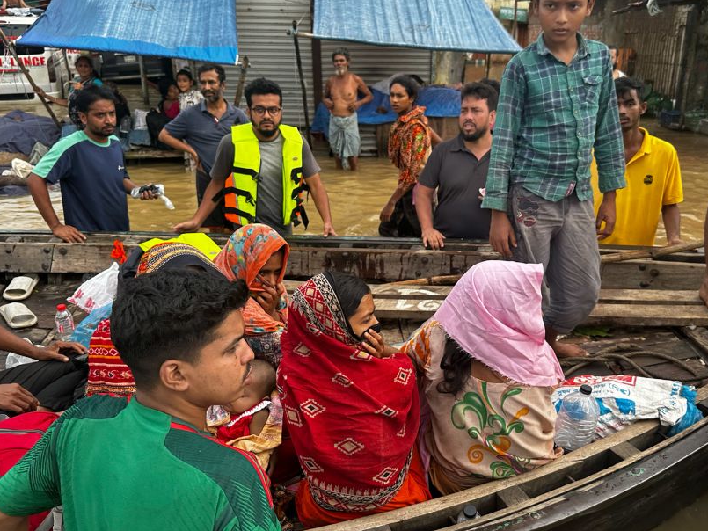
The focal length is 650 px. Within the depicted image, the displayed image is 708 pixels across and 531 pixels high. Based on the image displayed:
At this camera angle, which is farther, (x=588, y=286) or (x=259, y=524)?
(x=588, y=286)

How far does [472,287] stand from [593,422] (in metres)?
0.99

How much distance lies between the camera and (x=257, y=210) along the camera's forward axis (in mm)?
4600

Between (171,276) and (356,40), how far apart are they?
342 inches

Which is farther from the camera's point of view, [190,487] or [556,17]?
[556,17]

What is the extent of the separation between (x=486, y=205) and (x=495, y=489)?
1.32 metres

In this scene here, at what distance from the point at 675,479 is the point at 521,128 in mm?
1722

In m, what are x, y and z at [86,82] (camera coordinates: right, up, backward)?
(-4.40, 3.02, -10.97)

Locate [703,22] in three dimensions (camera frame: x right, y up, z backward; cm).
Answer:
(769, 535, -1399)

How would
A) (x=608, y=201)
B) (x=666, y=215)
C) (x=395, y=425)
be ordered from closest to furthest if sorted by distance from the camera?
(x=395, y=425) < (x=608, y=201) < (x=666, y=215)

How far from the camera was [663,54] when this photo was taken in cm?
1572

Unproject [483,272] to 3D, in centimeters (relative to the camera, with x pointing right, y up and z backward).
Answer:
(45, -2, -222)

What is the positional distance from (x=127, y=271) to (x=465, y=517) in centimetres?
184

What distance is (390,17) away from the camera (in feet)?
32.1

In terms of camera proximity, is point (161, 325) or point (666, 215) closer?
point (161, 325)

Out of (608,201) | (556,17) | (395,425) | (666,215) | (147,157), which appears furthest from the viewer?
(147,157)

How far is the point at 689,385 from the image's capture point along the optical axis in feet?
10.3

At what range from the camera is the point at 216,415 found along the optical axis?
2.51 metres

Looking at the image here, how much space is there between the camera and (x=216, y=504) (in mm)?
1122

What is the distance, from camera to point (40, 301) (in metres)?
4.22

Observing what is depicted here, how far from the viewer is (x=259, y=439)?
2.45 metres

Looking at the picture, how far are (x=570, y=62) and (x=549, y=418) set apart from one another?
5.36ft

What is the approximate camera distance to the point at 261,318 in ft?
9.17
